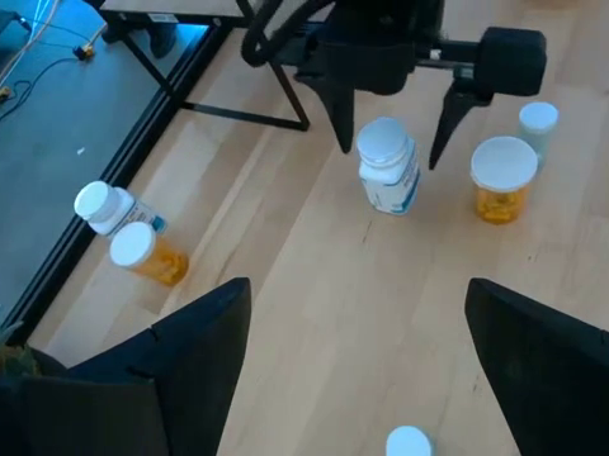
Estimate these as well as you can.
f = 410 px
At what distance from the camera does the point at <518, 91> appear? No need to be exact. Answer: 0.24 meters
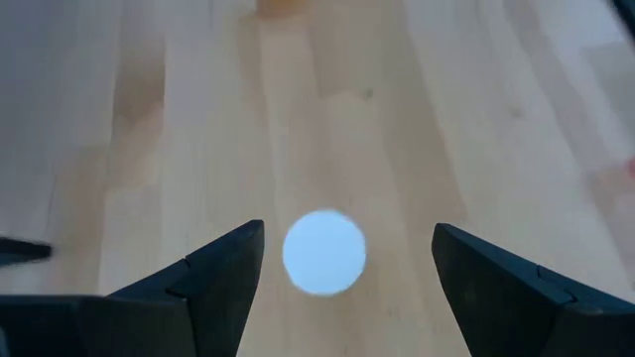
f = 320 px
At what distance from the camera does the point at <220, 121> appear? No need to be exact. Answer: 0.28 meters
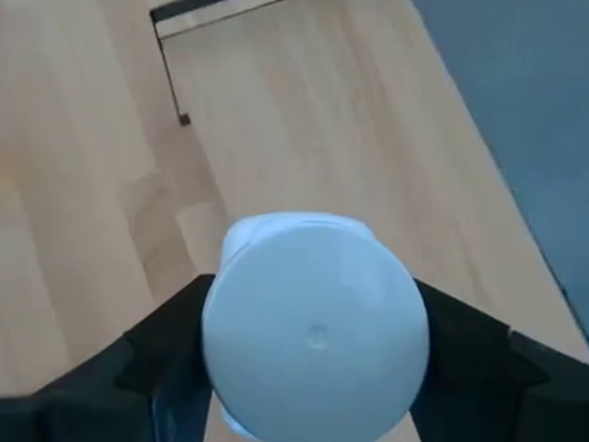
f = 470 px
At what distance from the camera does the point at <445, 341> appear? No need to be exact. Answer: 0.08 meters
